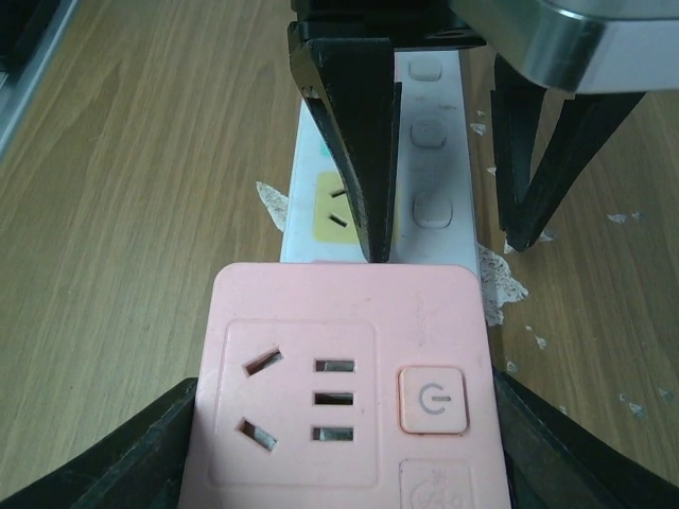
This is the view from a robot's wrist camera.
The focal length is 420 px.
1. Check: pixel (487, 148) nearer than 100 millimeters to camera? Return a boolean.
false
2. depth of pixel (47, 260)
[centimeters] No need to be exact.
about 19 centimeters
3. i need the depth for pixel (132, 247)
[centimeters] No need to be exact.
about 20 centimeters
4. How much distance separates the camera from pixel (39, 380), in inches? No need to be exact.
about 7 inches
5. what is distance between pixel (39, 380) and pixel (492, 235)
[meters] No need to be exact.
about 0.21 meters
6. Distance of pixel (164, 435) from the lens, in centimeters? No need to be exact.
about 7 centimeters
